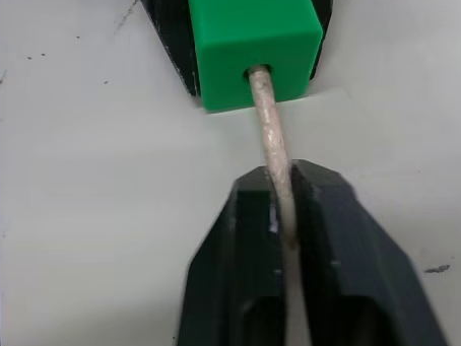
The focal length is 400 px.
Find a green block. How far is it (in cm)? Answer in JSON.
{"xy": [251, 8], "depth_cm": 9.1}
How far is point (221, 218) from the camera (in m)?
0.080
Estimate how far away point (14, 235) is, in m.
0.099
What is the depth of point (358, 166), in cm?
10.5
